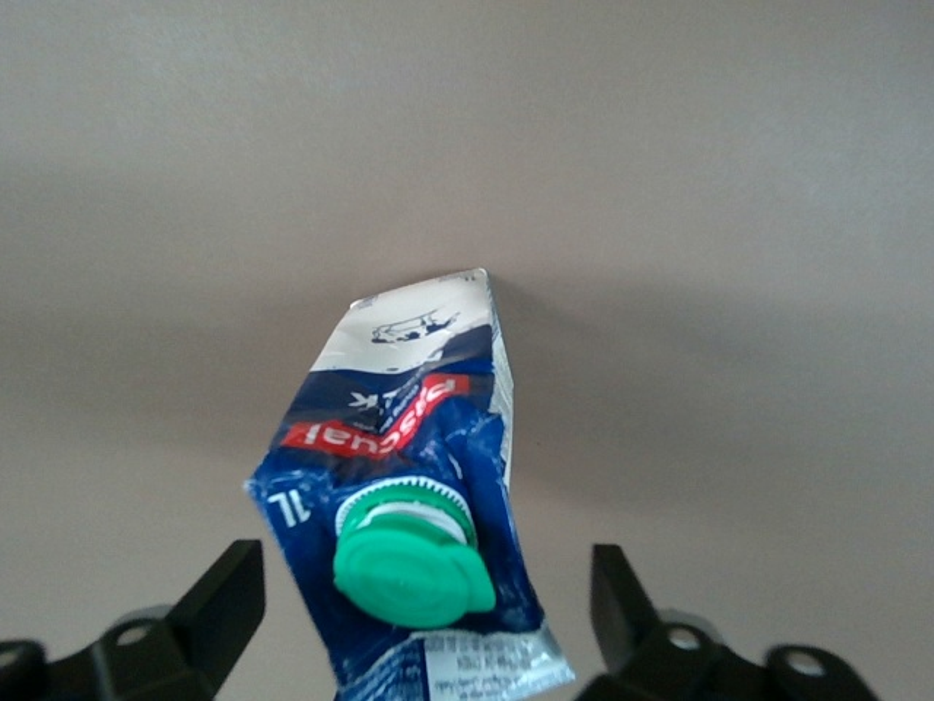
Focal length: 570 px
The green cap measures 3 centimeters across.
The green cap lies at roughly 12 centimeters from the camera.
